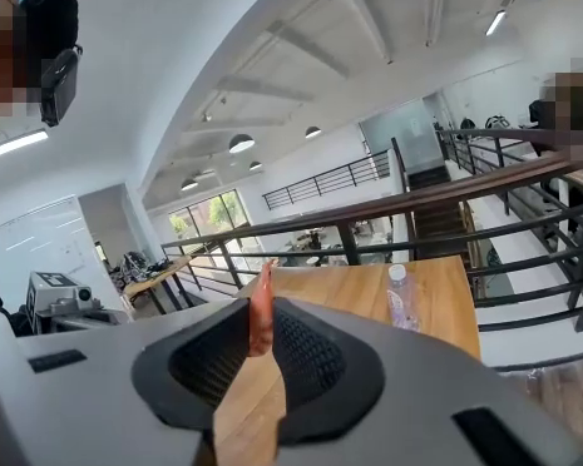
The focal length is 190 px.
the point at (360, 231) z-depth: 25 ft
measured distance the point at (162, 56) to the point at (360, 231): 25 ft
estimated depth of the point at (401, 56): 11 ft
est. distance the point at (157, 212) to the point at (166, 186): 3 ft
the point at (90, 187) distance to camera: 6 ft
